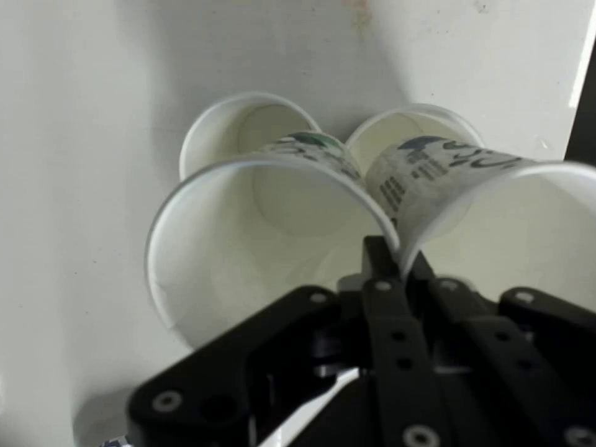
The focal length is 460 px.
Query: the depth at pixel (534, 117)? Round it.
Result: 14 inches
Query: How distant is pixel (404, 221) from pixel (480, 81)? Round it.
Result: 9 inches
Query: If you measured straight from pixel (534, 117) to pixel (425, 390) with a ruler, what would you get? Round it.
Result: 13 inches
Query: distance from pixel (170, 43) to pixel (64, 129)? Round it.
Result: 5 inches
Query: Is pixel (404, 221) farther from the camera than pixel (64, 129), or is it the other way around?
Result: pixel (64, 129)
